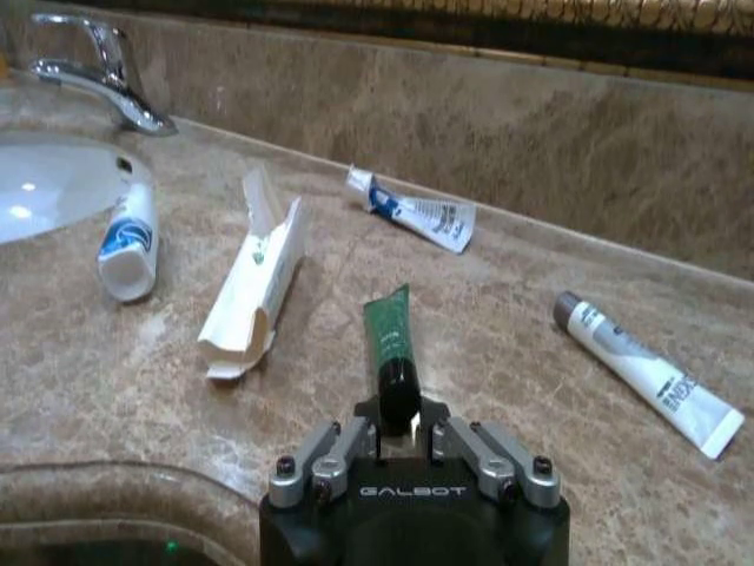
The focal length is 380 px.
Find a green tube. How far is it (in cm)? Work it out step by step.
Pixel: (385, 315)
Endpoints: (371, 361), (412, 357)
Apparent size = √((412 - 371)² + (361 - 357)²) = 41 px
Physical size ≈ 2.6 cm
Distance = focal length · physical size / apparent size = 380 · 2.6 / 41 = 24.1 cm
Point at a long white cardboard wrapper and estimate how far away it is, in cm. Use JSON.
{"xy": [237, 335], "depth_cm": 25.0}
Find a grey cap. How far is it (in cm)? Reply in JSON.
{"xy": [567, 301], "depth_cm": 28.8}
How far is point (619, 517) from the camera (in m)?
0.191
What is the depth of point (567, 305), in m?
0.287
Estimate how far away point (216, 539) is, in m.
0.192
